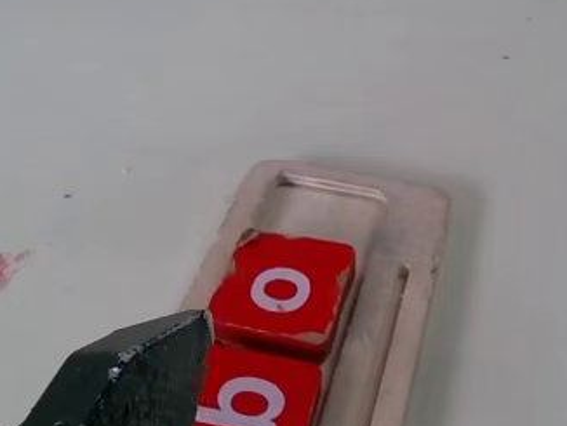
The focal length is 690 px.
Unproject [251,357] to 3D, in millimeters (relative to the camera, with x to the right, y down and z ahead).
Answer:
(-7, 33, 156)

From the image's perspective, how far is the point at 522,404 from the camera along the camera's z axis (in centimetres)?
14.8

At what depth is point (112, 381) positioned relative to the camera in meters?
0.071

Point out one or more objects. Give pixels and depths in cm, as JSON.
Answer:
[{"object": "long pale wooden grooved tray", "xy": [397, 371], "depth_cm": 15.3}]

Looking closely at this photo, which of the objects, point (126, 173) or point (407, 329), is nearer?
point (407, 329)

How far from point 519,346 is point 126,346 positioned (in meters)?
0.111

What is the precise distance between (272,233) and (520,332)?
6.9 cm

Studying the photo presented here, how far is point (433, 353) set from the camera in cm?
15.9

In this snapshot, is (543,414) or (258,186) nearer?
(543,414)

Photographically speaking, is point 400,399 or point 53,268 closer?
point 400,399

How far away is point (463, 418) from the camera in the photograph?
14.7 centimetres

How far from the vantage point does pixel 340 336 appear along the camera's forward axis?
0.166 meters

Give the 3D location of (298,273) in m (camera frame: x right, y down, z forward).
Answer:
(0.004, 0.015, 0.172)

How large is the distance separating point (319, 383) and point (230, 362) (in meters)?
0.020

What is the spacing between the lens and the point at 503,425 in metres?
0.145

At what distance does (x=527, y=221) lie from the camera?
0.612 feet

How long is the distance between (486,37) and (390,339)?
137 millimetres

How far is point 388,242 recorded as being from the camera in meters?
0.180
